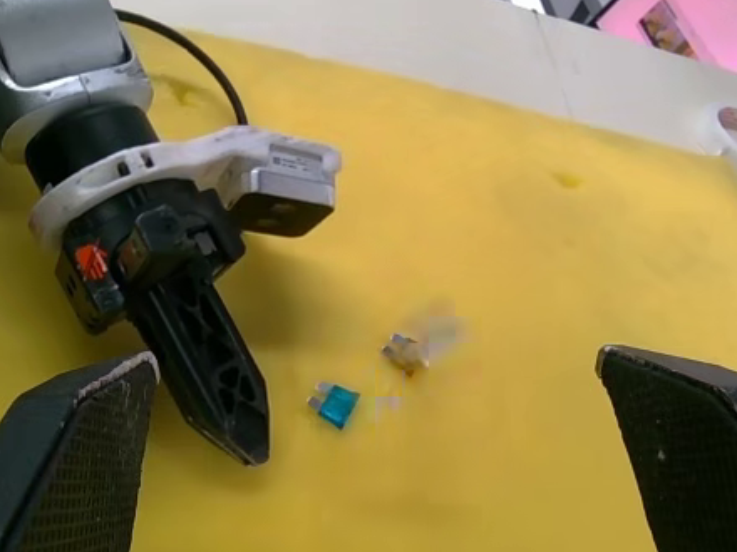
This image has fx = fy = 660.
Between the spot at [726, 429] and the spot at [389, 494], what's the distance in centimeters? Just the number.
19.8
depth of the spot at [176, 228]
Answer in centimeters. Just the number.
21.4
Please tell me the depth of the spot at [389, 494] as seen from the camera. Answer in centimeters. Just the number.
25.8
which one is more distant the spot at [245, 179] or the spot at [454, 104]
spot at [454, 104]
